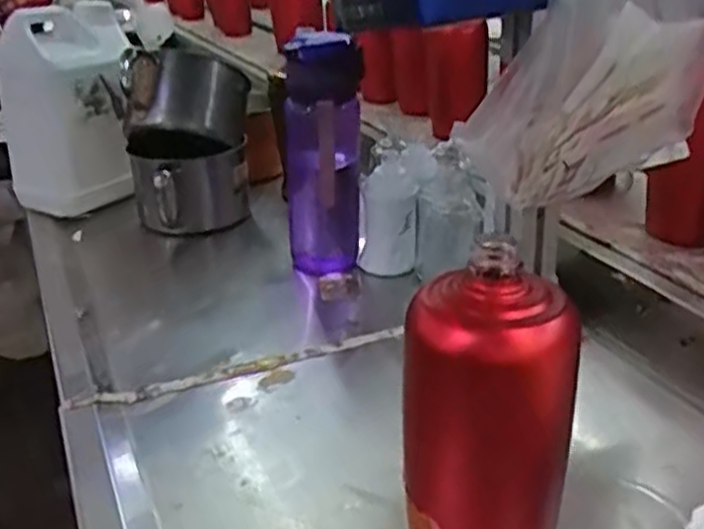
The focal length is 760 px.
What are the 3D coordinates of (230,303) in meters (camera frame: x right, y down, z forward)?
(-0.123, 0.039, 0.762)

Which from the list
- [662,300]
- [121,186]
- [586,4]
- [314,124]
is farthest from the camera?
[121,186]

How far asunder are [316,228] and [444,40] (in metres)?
0.362

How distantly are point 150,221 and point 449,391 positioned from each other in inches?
22.33

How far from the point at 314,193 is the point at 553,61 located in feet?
0.928

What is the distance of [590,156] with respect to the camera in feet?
1.797

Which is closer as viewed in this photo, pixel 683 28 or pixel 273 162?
pixel 683 28

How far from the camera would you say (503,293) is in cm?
34.8

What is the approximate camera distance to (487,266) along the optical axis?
1.159 ft

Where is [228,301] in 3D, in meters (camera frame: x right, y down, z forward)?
(-0.125, 0.037, 0.763)

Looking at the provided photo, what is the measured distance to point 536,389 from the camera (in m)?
0.346

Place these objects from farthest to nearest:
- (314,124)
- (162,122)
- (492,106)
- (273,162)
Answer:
(273,162) > (162,122) > (314,124) > (492,106)

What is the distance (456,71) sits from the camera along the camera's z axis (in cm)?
100.0

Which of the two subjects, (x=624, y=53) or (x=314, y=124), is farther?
(x=314, y=124)

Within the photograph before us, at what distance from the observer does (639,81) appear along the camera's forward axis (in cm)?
51.9

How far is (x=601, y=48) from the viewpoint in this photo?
1.599ft

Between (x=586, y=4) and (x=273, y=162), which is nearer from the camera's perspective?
(x=586, y=4)

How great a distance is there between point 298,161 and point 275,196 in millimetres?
206

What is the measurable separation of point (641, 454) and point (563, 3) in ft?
1.406

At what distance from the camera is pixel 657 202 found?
73.4 centimetres

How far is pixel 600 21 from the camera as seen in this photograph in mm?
481

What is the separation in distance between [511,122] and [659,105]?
0.120m

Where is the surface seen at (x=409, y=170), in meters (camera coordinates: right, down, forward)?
(0.056, -0.091, 0.728)
